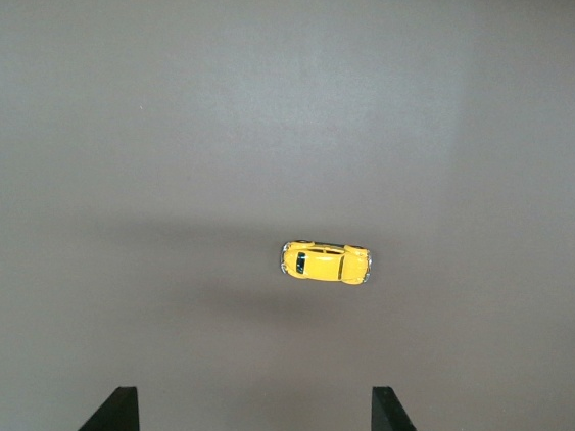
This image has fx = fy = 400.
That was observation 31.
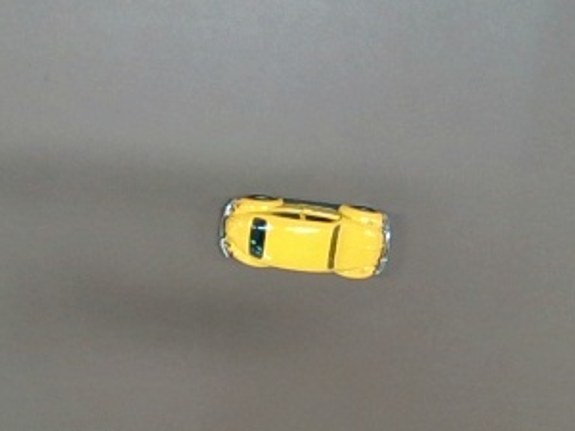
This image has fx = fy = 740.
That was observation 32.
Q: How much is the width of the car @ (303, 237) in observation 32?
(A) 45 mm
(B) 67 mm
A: A
